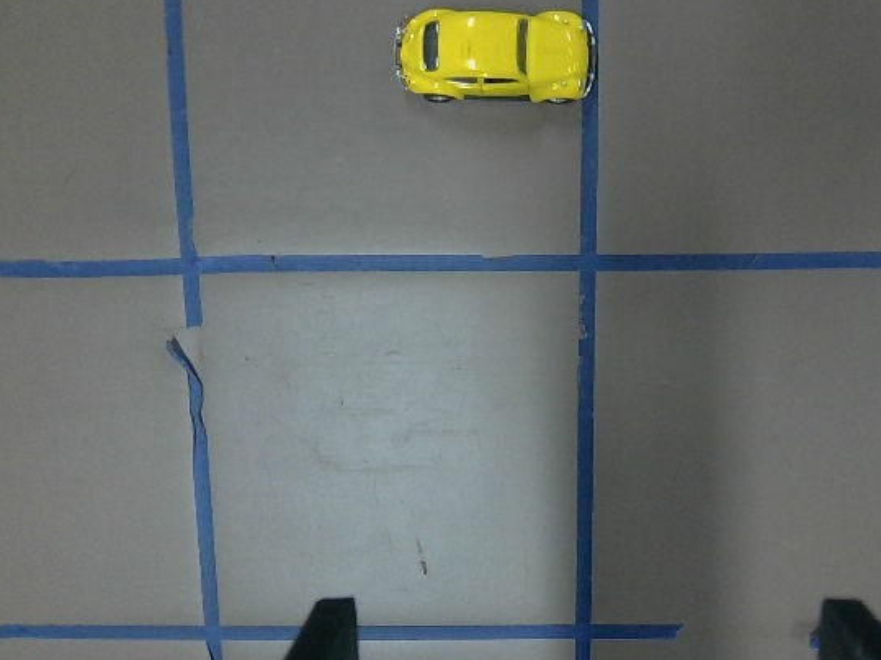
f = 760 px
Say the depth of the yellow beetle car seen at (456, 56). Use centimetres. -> 41.1 centimetres
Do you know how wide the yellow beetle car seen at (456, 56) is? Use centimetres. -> 4.4 centimetres
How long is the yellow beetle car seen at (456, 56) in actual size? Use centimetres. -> 11.3 centimetres
